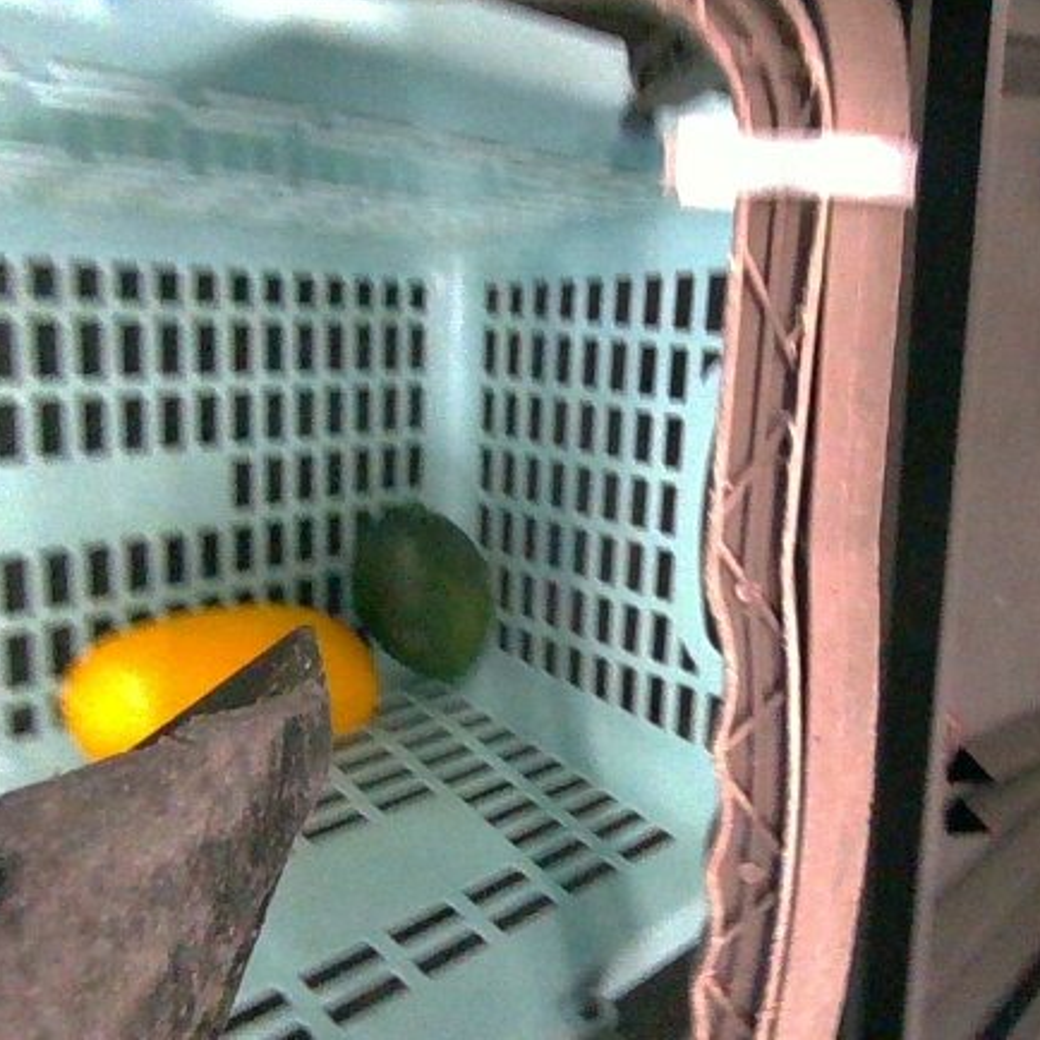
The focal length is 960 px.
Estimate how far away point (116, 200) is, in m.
0.32
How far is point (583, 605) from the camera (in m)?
0.42
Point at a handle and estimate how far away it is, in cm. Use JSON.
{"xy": [827, 490], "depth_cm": 14.0}
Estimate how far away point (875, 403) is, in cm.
14.2
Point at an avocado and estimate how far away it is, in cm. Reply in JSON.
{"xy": [420, 590], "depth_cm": 40.2}
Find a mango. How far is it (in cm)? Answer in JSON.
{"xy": [159, 669], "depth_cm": 34.5}
